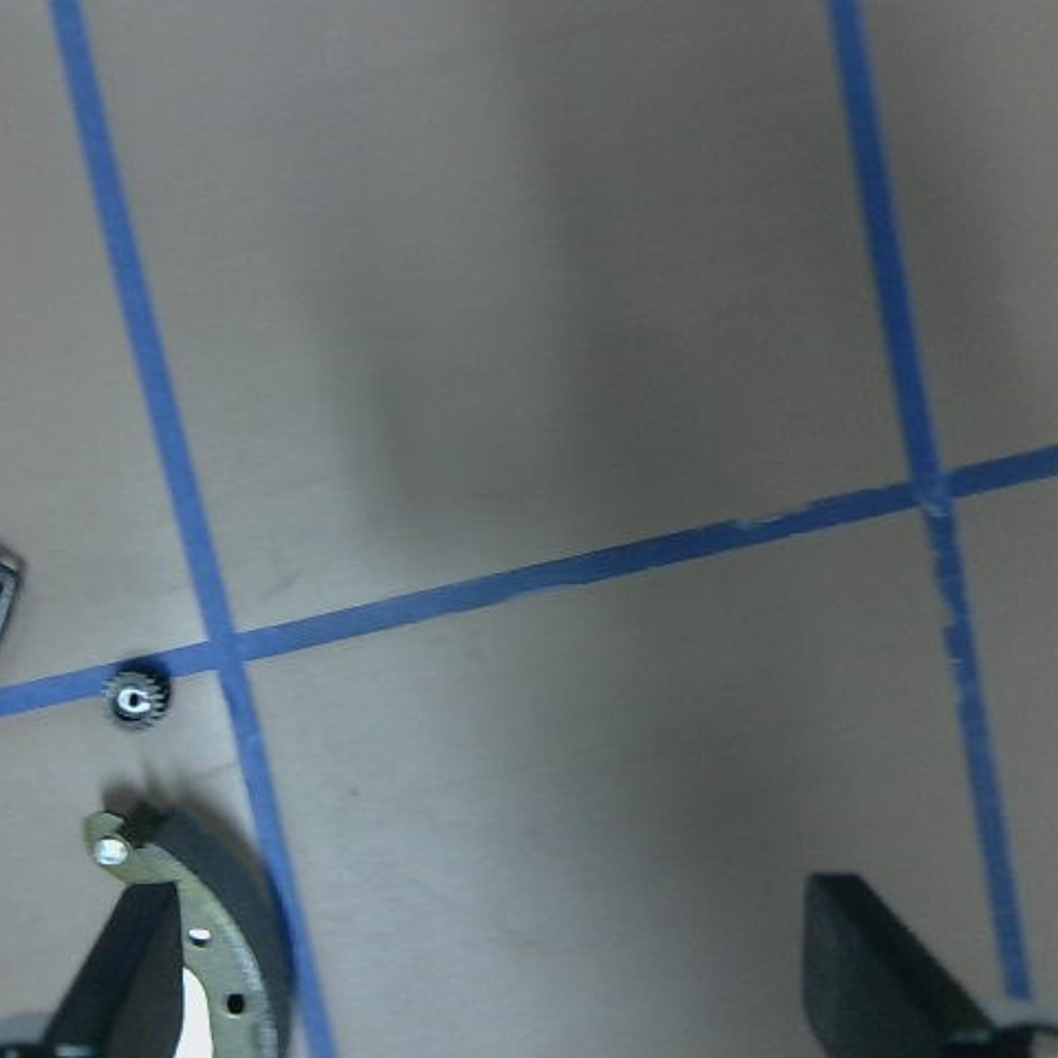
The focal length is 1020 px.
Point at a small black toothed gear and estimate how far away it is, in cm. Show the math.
Pixel: (139, 695)
Opposite edges: (109, 700), (168, 700)
Apparent size = 168 − 109 = 59 px
Real size ≈ 2.0 cm
Depth = focal length × real size / apparent size = 1020 × 2.0 / 59 = 34.6 cm
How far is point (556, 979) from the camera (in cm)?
35.9
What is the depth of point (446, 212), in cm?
33.2
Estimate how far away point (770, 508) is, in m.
0.340
